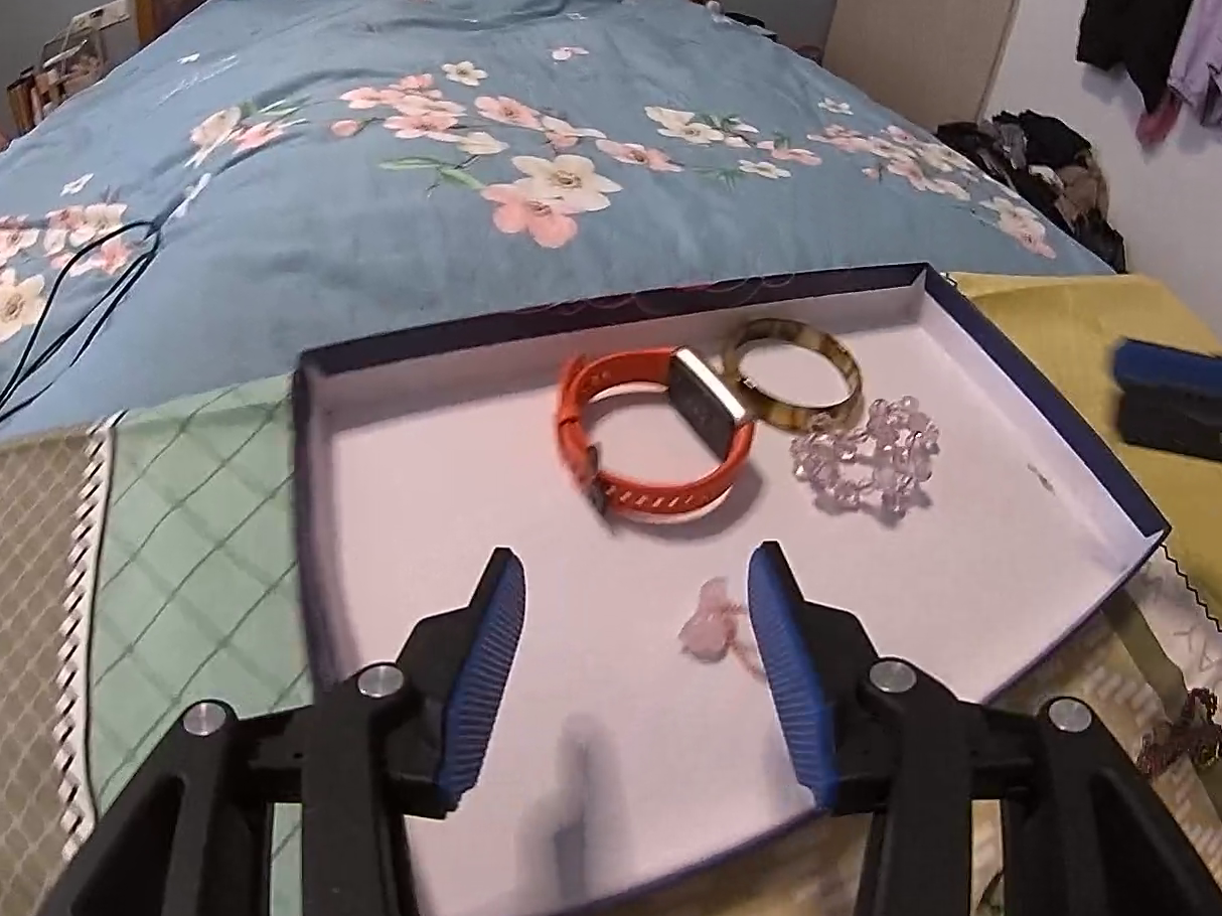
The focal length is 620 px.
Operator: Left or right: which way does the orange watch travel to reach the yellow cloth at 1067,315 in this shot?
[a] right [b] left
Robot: a
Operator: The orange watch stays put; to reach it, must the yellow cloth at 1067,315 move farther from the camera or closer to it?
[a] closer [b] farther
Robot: a
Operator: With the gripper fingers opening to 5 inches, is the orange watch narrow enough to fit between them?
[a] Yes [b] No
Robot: a
